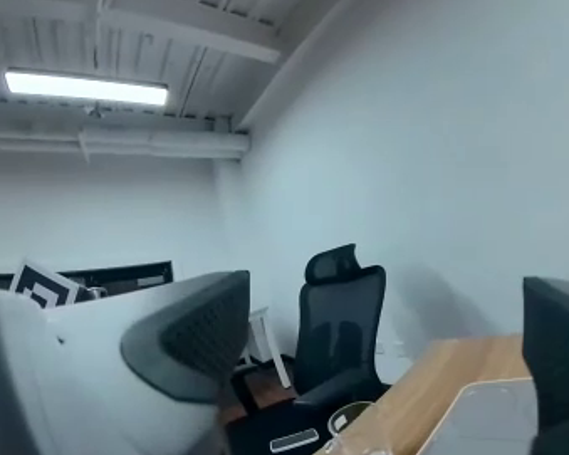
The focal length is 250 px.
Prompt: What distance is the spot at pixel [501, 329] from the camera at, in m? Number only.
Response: 0.871

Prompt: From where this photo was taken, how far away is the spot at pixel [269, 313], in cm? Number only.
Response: 310.4

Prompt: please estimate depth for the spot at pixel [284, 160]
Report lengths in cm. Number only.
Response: 218.6

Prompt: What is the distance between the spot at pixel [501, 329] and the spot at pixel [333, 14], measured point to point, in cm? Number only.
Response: 206.7

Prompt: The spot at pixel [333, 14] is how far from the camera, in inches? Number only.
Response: 50.2

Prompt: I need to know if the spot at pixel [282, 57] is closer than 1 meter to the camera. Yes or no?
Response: no

